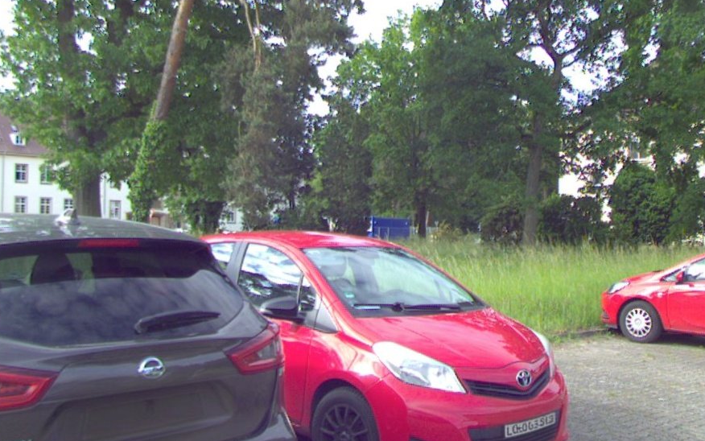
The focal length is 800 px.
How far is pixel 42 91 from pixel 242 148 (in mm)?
8551

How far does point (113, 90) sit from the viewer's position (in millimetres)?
29774

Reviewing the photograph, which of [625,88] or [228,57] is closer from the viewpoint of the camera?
[228,57]

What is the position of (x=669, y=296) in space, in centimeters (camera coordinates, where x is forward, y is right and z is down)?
(1129, 444, 103)

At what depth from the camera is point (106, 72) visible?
29649 mm

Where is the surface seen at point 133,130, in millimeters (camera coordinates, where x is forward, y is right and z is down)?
(30073, -8310, -3272)

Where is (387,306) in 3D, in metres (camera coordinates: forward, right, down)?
(5.32, 0.23, 0.55)

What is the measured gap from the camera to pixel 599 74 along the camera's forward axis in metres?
33.9

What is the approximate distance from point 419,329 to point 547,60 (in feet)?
101

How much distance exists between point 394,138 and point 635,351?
4997 centimetres

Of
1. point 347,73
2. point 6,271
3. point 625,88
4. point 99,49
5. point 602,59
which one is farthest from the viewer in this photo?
point 347,73

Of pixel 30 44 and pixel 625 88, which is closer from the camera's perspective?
pixel 30 44

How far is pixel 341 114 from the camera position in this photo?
190ft

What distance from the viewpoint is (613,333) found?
1210cm

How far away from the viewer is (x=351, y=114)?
55882 millimetres

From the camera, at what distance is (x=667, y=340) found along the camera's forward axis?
38.0ft

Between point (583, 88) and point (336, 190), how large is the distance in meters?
26.7

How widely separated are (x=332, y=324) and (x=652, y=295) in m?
7.73

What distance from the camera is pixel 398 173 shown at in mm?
61625

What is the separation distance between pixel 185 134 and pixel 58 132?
4.62 meters

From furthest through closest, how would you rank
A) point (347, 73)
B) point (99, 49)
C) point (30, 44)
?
point (347, 73) → point (30, 44) → point (99, 49)

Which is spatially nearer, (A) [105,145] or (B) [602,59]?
(A) [105,145]

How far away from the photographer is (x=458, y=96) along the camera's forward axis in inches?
1657
